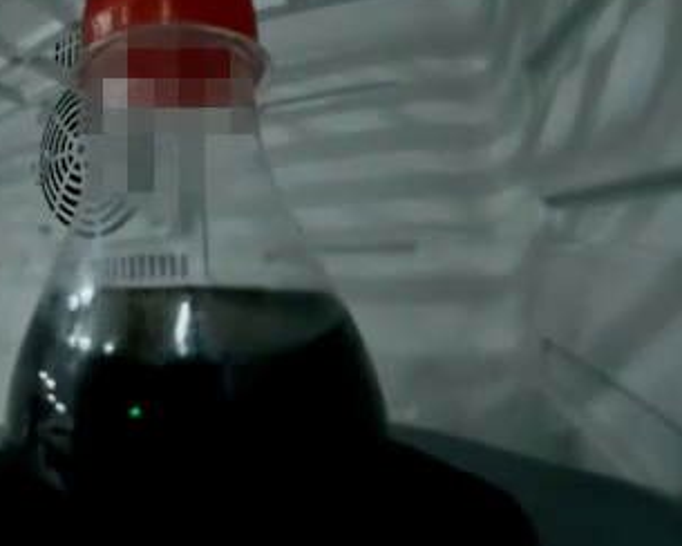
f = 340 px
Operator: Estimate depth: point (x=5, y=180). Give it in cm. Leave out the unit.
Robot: 13.5
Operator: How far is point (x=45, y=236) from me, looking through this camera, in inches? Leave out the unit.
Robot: 5.4
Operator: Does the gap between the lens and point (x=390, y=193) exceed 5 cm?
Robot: Yes
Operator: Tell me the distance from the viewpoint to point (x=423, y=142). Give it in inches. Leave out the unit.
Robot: 4.8
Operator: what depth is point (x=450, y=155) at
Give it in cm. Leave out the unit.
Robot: 12.2
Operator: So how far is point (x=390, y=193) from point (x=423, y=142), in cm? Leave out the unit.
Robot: 2.2
